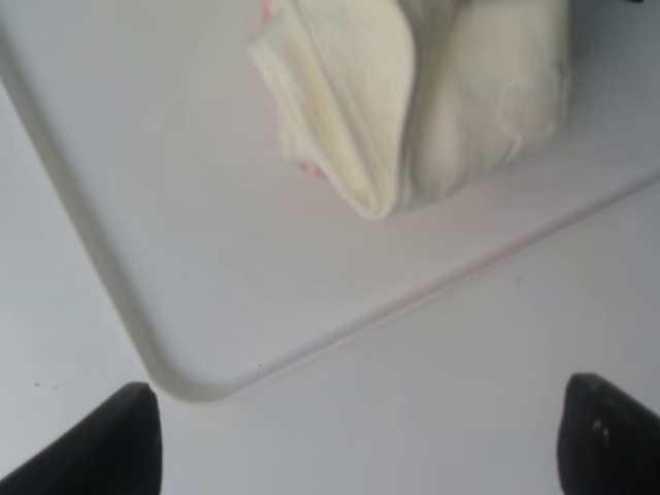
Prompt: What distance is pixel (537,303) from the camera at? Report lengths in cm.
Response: ~36.6 centimeters.

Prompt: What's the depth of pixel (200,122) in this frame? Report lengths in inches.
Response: ~13.4 inches.

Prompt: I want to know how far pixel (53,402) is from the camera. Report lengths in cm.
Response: ~33.0 centimeters.

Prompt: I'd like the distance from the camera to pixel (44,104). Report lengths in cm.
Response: ~33.1 centimeters.

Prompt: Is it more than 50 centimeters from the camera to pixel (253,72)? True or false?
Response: False.

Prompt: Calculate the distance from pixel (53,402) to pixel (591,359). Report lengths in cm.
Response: ~30.1 centimeters.

